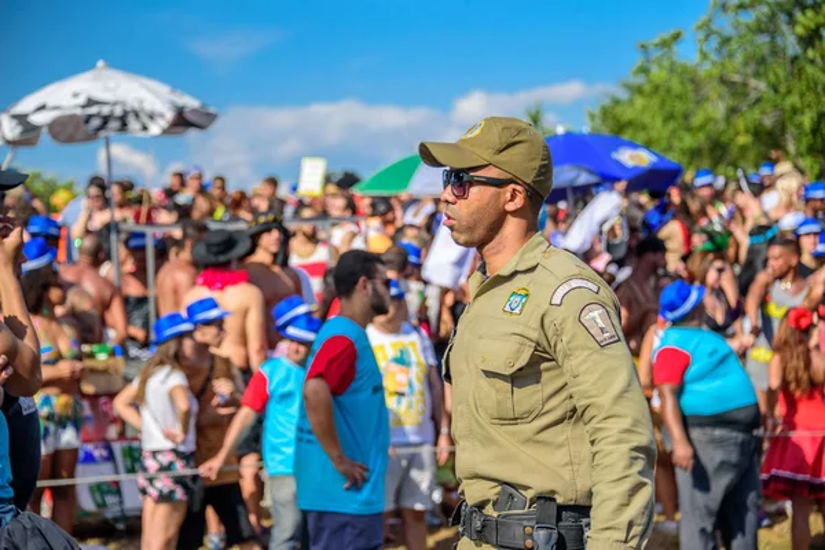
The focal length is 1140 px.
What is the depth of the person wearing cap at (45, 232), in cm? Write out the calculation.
Opposite edges: (26, 222), (60, 234)
Physical size ≈ 27.2 cm
Size in the image = sqrt((60 - 26)^2 + (234 - 222)^2) = 36 px
Depth = focal length * physical size / size in the image = 1140 * 27.2 / 36 = 861.3 cm
